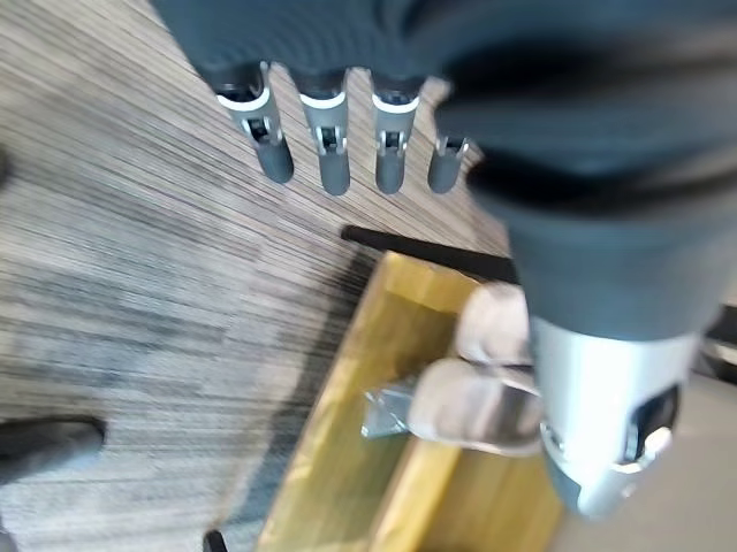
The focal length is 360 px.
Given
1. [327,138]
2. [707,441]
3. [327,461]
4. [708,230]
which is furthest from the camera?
[327,461]

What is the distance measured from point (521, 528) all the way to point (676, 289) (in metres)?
0.504

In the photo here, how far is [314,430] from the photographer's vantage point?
0.514 meters

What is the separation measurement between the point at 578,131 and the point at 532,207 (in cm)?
2.0

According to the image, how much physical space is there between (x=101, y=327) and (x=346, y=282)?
0.340 m

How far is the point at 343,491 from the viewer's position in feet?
1.925

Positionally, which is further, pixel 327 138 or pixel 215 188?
pixel 215 188

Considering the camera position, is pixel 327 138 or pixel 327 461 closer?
pixel 327 138

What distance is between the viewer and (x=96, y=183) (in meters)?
0.405

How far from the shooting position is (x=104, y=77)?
1.273 ft

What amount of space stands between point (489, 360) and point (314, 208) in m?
0.353

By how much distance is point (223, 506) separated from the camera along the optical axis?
0.597 meters

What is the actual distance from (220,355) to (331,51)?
0.528m

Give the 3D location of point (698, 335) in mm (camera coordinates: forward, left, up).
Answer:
(93, -84, -10)

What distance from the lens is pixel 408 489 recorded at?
364 mm

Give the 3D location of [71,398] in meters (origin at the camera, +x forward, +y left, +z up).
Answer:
(0.440, 0.366, -0.123)

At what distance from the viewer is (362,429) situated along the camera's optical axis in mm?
573

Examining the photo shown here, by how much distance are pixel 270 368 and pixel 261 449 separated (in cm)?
14.6

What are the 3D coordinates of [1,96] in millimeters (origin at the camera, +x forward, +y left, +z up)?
(347, 364, 197)

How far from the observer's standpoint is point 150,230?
0.444 meters

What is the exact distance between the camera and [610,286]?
77 mm

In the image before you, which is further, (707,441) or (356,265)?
(356,265)

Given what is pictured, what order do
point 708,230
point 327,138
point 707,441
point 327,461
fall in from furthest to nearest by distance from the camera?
point 327,461, point 707,441, point 327,138, point 708,230
